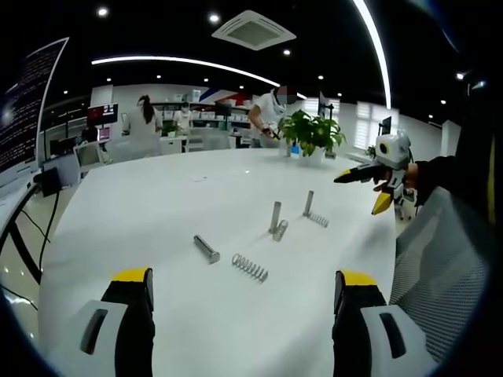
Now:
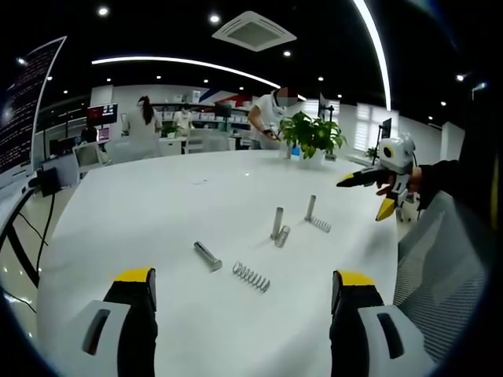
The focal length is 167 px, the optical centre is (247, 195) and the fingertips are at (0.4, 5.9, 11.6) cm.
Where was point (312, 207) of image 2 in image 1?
[310, 203]
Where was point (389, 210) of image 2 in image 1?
[385, 203]
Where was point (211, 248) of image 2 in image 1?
[210, 241]
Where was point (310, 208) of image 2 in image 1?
[308, 203]
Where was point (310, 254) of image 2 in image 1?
[307, 247]
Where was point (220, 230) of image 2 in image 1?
[219, 225]
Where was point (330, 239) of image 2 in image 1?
[328, 234]
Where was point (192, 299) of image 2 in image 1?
[191, 291]
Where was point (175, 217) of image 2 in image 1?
[175, 213]
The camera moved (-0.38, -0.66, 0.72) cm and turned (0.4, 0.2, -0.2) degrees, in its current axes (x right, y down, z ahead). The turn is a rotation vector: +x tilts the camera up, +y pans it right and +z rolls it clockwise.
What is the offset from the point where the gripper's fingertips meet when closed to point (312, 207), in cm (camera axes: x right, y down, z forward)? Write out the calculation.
Same point in image 1: (310, 203)
Lens distortion: small
Corrected for the turn = (310, 203) rotated by (-0.4, -0.2, 0.2) degrees = (309, 204)
Disparity in x = 309 - 312 = -3 px, too small to triangulate
Estimated depth ≈ 34.1 cm
Right of the camera ≈ 13.9 cm
Down from the camera ≈ 2.7 cm
Offset = (right, down, depth) - fingertips = (13.9, 2.7, 34.1) - (0.4, 5.9, 11.6) = (13.5, -3.2, 22.5) cm
Between the fingers? no
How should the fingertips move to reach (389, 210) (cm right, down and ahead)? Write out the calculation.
Same point in image 1: (385, 203)
Lens distortion: too large to triangulate
Estimated depth ≈ 20.3 cm
Right of the camera ≈ 23.7 cm
Down from the camera ≈ 2.5 cm
Offset = (right, down, depth) - fingertips = (23.7, 2.5, 20.3) - (0.4, 5.9, 11.6) = (23.3, -3.4, 8.7) cm
Between the fingers? no
